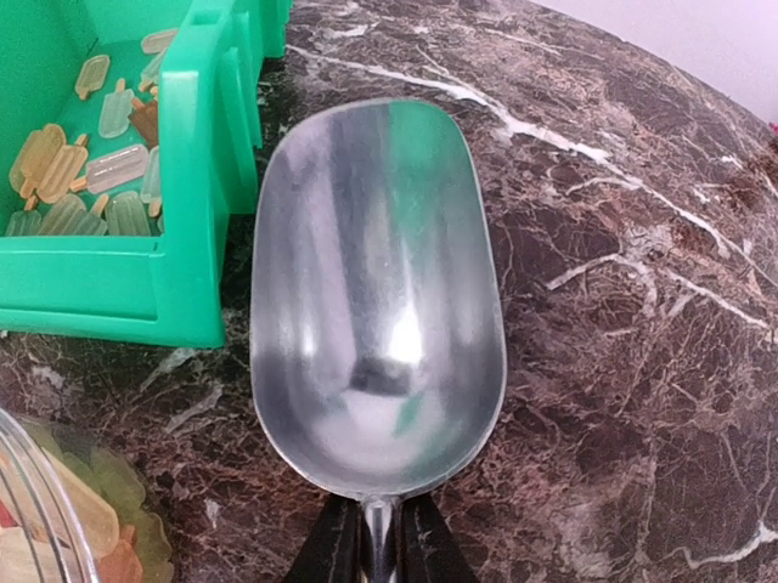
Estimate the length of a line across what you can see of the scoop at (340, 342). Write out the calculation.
Real size ≈ 6.2 cm
Edges: (252, 344), (504, 339)
Size in the image = √((504 − 252)² + (344 − 339)²) = 252 px
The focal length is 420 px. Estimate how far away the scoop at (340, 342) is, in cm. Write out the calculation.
Distance = focal length × real size ÷ size in the image = 420 × 6.2 ÷ 252 = 10.3 cm
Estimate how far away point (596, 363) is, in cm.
13.6
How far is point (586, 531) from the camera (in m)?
0.113
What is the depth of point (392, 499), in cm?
8.1
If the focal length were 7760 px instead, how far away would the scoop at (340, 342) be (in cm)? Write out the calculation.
Distance = focal length × real size ÷ size in the image = 7760 × 6.2 ÷ 252 = 190.9 cm
